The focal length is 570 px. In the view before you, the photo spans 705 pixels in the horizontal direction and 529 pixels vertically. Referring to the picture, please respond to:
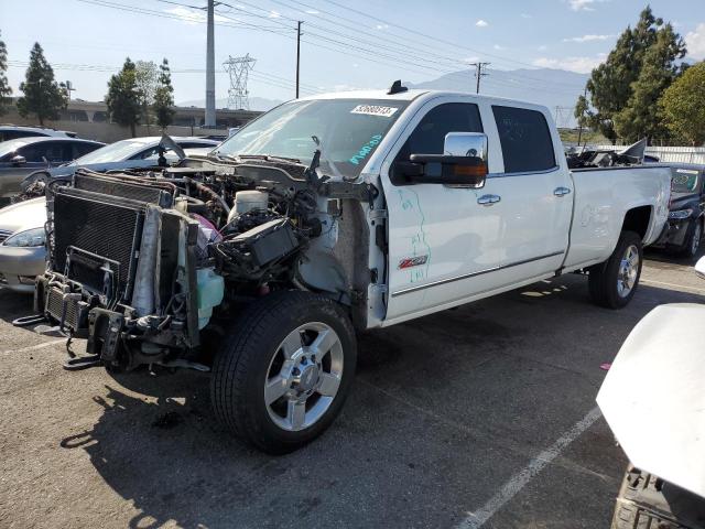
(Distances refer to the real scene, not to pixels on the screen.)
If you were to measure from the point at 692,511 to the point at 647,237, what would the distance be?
558cm

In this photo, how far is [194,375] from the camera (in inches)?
167

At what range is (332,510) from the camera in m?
2.75

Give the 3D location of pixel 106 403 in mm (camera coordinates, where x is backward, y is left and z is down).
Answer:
(-3748, 1623, 919)

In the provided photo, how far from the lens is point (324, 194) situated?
11.1 ft

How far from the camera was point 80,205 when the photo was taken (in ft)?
11.1

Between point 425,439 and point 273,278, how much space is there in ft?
4.39

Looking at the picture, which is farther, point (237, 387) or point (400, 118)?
point (400, 118)

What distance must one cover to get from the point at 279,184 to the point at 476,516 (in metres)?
2.12

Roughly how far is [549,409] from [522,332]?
1682 millimetres

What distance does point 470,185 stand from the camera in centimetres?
365

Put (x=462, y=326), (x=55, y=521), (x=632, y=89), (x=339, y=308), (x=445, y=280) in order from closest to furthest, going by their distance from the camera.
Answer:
1. (x=55, y=521)
2. (x=339, y=308)
3. (x=445, y=280)
4. (x=462, y=326)
5. (x=632, y=89)

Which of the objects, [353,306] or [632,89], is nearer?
[353,306]

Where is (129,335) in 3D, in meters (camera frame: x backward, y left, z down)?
(-2.84, 1.12, 0.36)

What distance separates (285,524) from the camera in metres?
2.65

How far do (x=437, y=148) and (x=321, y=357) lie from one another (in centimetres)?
178

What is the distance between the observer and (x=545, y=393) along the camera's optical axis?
4.16 m

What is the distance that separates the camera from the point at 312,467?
3111 mm

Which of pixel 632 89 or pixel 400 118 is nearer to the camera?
pixel 400 118

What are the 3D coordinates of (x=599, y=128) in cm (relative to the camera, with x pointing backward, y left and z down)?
(-4153, -1807, -994)

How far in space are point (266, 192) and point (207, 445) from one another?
1.53 meters

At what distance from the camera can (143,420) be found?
3.55 m

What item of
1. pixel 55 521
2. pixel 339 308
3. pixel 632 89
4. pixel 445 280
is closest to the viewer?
pixel 55 521
